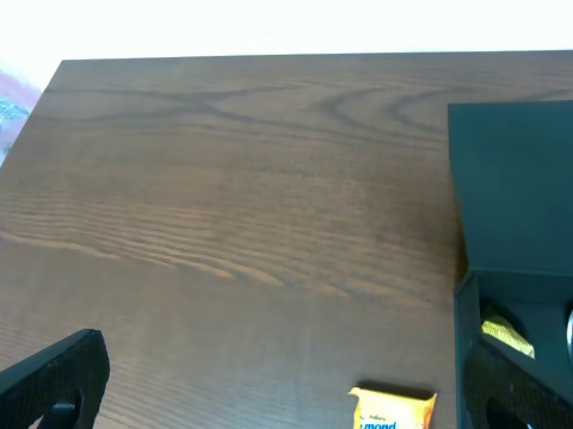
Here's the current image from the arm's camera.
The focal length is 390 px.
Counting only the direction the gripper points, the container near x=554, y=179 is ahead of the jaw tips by 12.1 in.
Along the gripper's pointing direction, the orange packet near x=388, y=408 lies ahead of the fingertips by 6.3 in.
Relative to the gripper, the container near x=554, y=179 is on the right.
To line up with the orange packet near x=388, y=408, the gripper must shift right.
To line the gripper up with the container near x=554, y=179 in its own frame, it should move 11.2 in to the right and 2.8 in down.
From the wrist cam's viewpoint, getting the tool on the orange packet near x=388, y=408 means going down.
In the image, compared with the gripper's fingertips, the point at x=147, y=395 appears lower.
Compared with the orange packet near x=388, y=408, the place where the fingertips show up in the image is higher.
